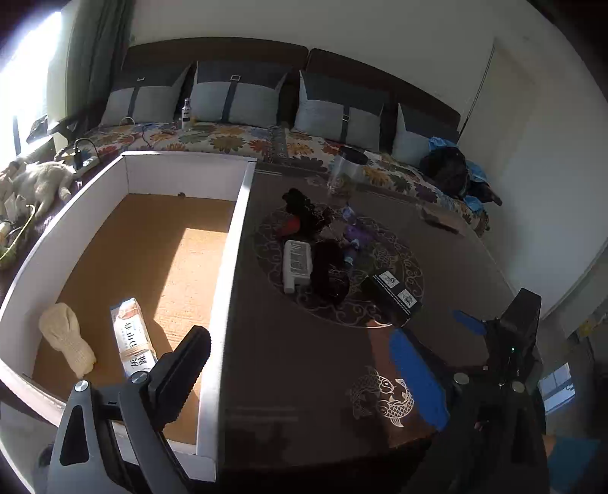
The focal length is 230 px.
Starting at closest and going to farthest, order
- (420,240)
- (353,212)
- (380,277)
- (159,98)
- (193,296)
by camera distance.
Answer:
1. (193,296)
2. (380,277)
3. (353,212)
4. (420,240)
5. (159,98)

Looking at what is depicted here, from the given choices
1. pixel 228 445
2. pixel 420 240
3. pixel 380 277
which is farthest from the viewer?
pixel 420 240

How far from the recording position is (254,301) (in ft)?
1.07

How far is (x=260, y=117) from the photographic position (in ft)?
3.62

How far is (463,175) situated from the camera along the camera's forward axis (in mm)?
1094

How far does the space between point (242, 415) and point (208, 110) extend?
135.9 centimetres

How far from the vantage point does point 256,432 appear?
206mm

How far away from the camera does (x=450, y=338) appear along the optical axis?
0.36 meters

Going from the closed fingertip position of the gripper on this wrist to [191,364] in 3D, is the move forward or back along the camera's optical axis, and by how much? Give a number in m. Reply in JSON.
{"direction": "back", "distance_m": 0.046}

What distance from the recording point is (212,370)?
0.16 meters

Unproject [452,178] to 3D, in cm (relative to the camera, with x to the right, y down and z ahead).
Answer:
(93.4, -51.9, 113.0)

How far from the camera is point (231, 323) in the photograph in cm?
29.3

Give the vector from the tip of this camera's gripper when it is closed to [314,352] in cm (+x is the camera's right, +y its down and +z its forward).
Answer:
(2.2, 8.2, 16.3)

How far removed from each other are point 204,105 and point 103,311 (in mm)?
1234

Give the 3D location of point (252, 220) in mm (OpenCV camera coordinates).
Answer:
(-89, -85, 448)

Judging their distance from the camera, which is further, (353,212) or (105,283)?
(353,212)

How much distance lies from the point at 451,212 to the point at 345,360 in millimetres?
819

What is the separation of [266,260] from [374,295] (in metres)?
0.19

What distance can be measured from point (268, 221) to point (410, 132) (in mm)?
1388

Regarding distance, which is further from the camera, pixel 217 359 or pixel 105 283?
pixel 105 283

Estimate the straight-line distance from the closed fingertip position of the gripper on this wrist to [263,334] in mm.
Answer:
180

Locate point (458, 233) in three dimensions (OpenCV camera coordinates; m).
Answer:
(0.566, -0.106, 0.680)

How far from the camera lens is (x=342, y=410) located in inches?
9.58

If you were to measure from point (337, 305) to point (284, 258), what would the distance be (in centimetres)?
11.3

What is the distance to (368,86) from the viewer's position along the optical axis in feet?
3.79

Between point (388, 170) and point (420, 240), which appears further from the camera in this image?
point (388, 170)

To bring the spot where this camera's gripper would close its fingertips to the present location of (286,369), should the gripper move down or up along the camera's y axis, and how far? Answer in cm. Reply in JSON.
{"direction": "down", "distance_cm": 9.6}
